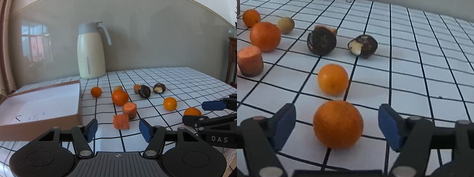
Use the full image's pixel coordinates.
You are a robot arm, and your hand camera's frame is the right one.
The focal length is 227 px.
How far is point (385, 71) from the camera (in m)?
0.29
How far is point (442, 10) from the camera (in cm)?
59.0
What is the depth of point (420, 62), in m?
0.32
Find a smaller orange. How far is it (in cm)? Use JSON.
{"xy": [332, 78], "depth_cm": 22.2}
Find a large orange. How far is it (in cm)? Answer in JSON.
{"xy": [338, 124], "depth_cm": 16.0}
